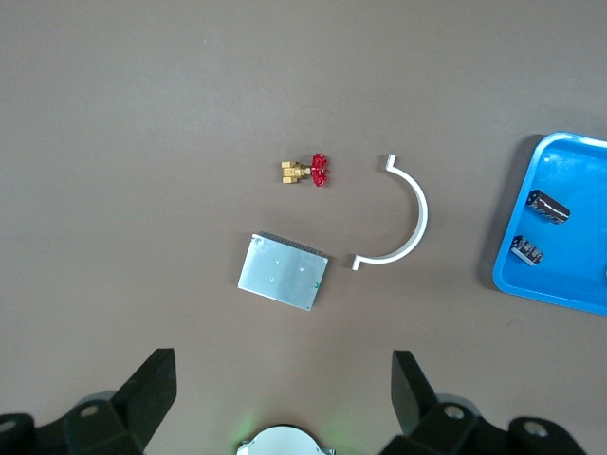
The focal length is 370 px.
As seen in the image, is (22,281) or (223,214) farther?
(22,281)

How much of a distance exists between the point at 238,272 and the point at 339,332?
8.30 inches

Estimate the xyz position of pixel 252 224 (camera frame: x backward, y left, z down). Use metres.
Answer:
(-0.634, 0.093, -0.013)

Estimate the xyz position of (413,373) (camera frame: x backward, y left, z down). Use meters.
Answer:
(-0.128, -0.037, 0.050)

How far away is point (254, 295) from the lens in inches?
26.01

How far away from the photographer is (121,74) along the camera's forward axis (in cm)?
59.6

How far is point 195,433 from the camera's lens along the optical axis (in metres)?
0.730

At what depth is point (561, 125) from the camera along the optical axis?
0.572 meters

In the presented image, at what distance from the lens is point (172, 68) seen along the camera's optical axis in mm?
589

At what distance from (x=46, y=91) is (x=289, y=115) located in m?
0.409

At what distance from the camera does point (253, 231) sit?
63.7 cm

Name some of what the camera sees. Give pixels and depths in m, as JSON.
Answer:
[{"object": "grey metal box", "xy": [283, 273], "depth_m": 0.609}]

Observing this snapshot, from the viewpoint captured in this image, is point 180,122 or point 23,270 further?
point 23,270

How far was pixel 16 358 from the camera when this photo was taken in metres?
0.717

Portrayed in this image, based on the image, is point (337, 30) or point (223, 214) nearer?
point (337, 30)

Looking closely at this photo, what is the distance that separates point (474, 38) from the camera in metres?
0.553

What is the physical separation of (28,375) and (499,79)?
1009 mm

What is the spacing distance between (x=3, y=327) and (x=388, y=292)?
2.411 ft
